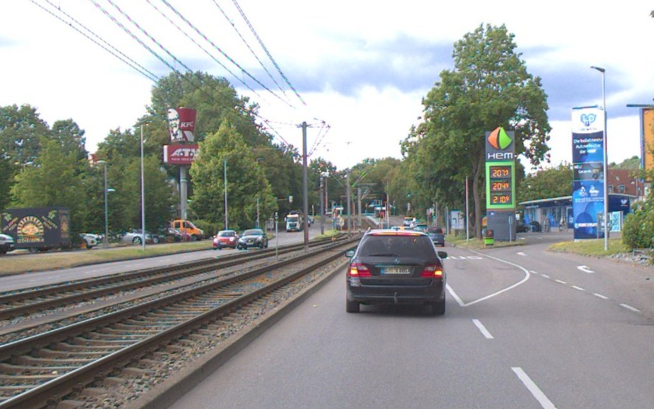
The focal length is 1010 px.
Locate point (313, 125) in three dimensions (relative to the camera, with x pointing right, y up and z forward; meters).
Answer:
(-0.79, 4.46, 60.83)

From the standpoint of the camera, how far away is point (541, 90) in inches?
2869

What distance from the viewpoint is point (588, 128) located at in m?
58.3

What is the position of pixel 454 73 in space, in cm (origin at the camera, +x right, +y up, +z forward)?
(928, 914, 7359)

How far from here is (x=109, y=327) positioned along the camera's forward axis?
610 inches

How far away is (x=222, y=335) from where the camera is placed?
13.4 m

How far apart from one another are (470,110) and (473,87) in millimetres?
4243

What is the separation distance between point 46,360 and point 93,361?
0.58 meters

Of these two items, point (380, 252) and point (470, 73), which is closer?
point (380, 252)

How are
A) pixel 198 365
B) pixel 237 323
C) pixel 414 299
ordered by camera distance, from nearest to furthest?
1. pixel 198 365
2. pixel 237 323
3. pixel 414 299

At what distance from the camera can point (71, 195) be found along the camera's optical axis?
69890mm

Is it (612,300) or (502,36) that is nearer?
(612,300)

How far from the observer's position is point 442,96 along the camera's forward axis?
74.9 m

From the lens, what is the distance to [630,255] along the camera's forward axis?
38838 mm

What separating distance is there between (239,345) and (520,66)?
6566 cm

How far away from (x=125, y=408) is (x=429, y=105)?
67586 millimetres

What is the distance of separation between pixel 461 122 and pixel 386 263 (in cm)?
5793

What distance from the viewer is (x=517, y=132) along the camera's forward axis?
74815 millimetres

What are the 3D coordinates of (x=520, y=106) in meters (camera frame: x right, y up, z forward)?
(15.10, 7.30, 78.42)

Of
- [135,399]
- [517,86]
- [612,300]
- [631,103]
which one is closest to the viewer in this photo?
[135,399]

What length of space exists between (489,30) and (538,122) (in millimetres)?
7657

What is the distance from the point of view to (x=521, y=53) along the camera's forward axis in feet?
245

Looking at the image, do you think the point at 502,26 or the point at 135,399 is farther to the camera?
the point at 502,26
